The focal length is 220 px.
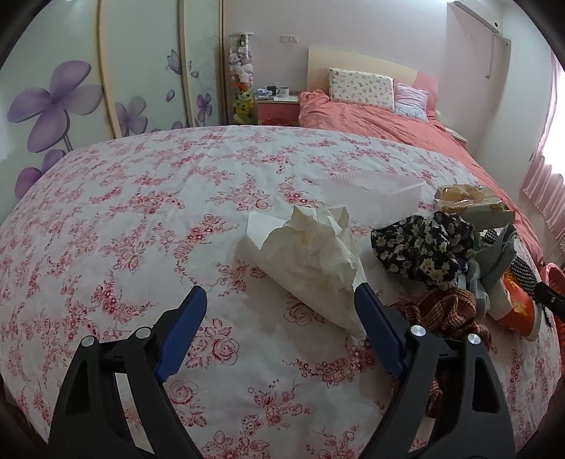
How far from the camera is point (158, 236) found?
192mm

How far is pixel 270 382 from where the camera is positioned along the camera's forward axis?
0.110m

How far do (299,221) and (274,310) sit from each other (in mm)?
65

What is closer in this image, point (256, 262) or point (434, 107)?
point (256, 262)

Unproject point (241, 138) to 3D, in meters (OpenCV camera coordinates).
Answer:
(-0.072, -0.165, 0.363)

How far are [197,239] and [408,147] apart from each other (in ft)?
1.477

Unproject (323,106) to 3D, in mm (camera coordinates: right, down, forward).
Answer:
(343, -1013, 1555)

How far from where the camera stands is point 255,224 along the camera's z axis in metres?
0.195

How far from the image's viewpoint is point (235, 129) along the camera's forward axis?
396mm

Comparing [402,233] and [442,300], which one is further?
[402,233]

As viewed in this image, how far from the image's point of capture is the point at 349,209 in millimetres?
228

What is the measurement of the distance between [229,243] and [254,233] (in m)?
0.026

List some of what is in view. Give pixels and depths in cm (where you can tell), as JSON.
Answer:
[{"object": "flowered tablecloth", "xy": [141, 212], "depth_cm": 21.7}, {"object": "brown woven cloth", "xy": [441, 311], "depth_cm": 10.3}, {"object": "snack box", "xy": [473, 204]}, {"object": "black floral cloth", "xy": [420, 247], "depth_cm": 12.3}, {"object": "crumpled white paper wad", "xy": [311, 254], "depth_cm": 13.4}]

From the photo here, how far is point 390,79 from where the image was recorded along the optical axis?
5.286 feet

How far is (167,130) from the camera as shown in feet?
4.029

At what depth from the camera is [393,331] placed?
71 mm

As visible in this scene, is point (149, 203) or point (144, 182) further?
point (144, 182)

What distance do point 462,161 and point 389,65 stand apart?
52.45 inches
